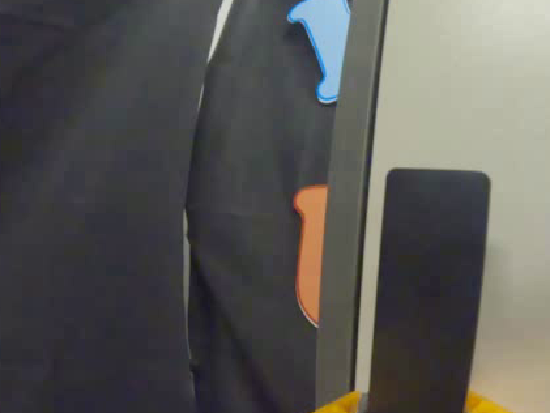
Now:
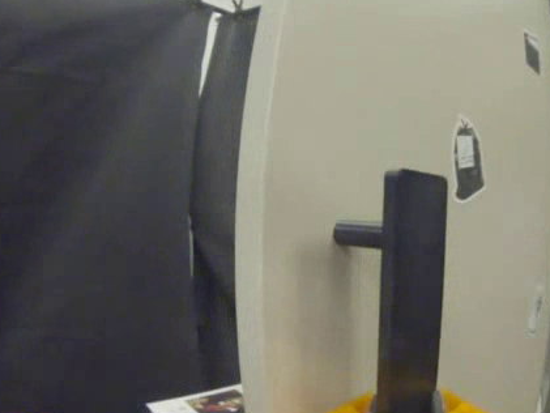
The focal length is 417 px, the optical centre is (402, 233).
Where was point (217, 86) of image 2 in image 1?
[234, 49]
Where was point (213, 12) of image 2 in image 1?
out of view
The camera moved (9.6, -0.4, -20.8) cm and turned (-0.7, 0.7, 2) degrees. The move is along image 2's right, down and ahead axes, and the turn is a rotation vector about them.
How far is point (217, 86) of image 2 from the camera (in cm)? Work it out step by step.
In image 1: (234, 49)
Lens distortion: too large to triangulate
Estimated depth ≈ 100.6 cm
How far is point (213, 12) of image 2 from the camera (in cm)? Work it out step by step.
In image 1: out of view, so can't triangulate
Estimated depth ≈ 97.4 cm
